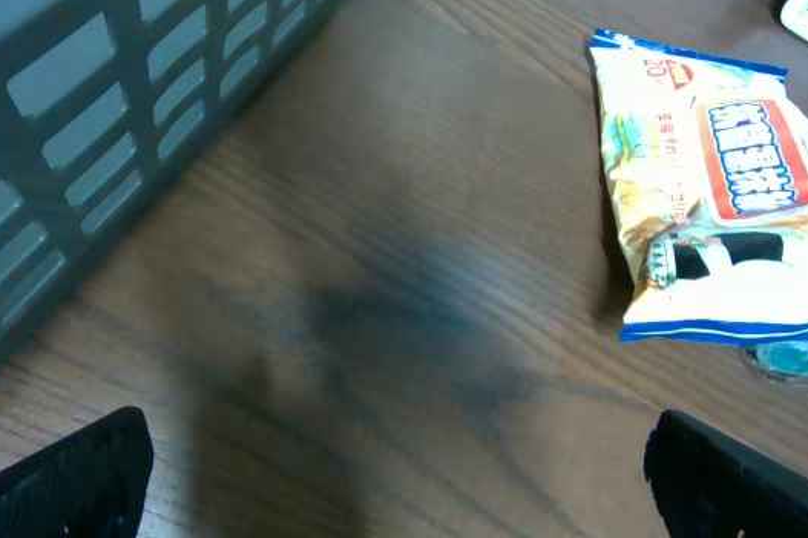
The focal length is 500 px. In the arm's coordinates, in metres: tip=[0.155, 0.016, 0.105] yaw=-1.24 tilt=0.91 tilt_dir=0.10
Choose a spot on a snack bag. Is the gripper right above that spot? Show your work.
Snack bag: at (747, 229)
Where the gripper would land: (319, 460)
Offset right in the picture ≈ 0.180 m
Offset up in the picture ≈ 0.100 m
Picture right, in the arm's axes = (cos(yaw), sin(yaw)) = (cos(-1.24), sin(-1.24)) = (0.325, -0.946)
Picture up, in the arm's axes = (-sin(yaw), cos(yaw)) = (0.946, 0.325)
Move = offset right × picture right + offset up × picture up = 0.180 × (0.325, -0.946) + 0.100 × (0.946, 0.325) = (0.153, -0.138) m
Goal = tip + move = (0.155, 0.016) + (0.153, -0.138) = (0.308, -0.122) m
Length of the move = √(0.153² + (-0.138)²) = 0.206 m
Lined up (within 0.02 m)? 0.206 ≥ 0.02, so no
